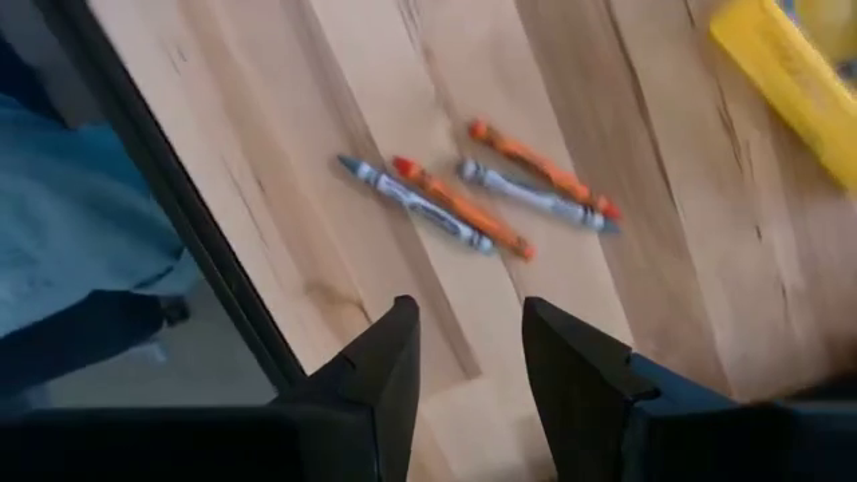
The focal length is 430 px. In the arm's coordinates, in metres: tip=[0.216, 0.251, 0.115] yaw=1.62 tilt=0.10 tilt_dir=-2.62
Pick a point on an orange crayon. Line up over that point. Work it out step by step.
Orange crayon: pixel (474, 216)
Going straight down, the gripper lands at: (468, 217)
Offset right in the picture ≈ 0.003 m
Offset up in the picture ≈ 0.000 m
Picture right, in the arm's axes = (cos(yaw), sin(yaw)) = (cos(1.62), sin(1.62)) = (-0.049, 0.999)
Picture up, in the arm's axes = (-sin(yaw), cos(yaw)) = (-0.999, -0.049)
Move = offset right × picture right + offset up × picture up = 0.003 × (-0.049, 0.999) + 0.000 × (-0.999, -0.049) = (0.000, 0.003) m
Goal = tip + move = (0.216, 0.251) + (0.000, 0.003) = (0.216, 0.254) m
Distance to move = √(0.000² + 0.003²) = 0.003 m
Lined up already (within 0.02 m)? 0.003 < 0.02, so yes
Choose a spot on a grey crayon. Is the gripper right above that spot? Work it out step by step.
Grey crayon: pixel (388, 186)
Going straight down, the gripper lands at: (468, 217)
Offset right in the picture ≈ -0.040 m
Offset up in the picture ≈ 0.015 m
Picture right, in the arm's axes = (cos(yaw), sin(yaw)) = (cos(1.62), sin(1.62)) = (-0.049, 0.999)
Picture up, in the arm's axes = (-sin(yaw), cos(yaw)) = (-0.999, -0.049)
Move = offset right × picture right + offset up × picture up = -0.040 × (-0.049, 0.999) + 0.015 × (-0.999, -0.049) = (-0.013, -0.041) m
Goal = tip + move = (0.216, 0.251) + (-0.013, -0.041) = (0.203, 0.210) m
Distance to move = √((-0.013)² + (-0.041)²) = 0.043 m
Lined up (within 0.02 m)? 0.043 ≥ 0.02, so no
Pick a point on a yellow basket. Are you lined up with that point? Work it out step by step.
Yellow basket: pixel (808, 93)
Going straight down, the gripper lands at: (468, 217)
Offset right in the picture ≈ 0.137 m
Offset up in the picture ≈ 0.059 m
Picture right, in the arm's axes = (cos(yaw), sin(yaw)) = (cos(1.62), sin(1.62)) = (-0.049, 0.999)
Picture up, in the arm's axes = (-sin(yaw), cos(yaw)) = (-0.999, -0.049)
Move = offset right × picture right + offset up × picture up = 0.137 × (-0.049, 0.999) + 0.059 × (-0.999, -0.049) = (-0.066, 0.134) m
Goal = tip + move = (0.216, 0.251) + (-0.066, 0.134) = (0.150, 0.385) m
Distance to move = √((-0.066)² + 0.134²) = 0.149 m
Lined up (within 0.02 m)? 0.149 ≥ 0.02, so no
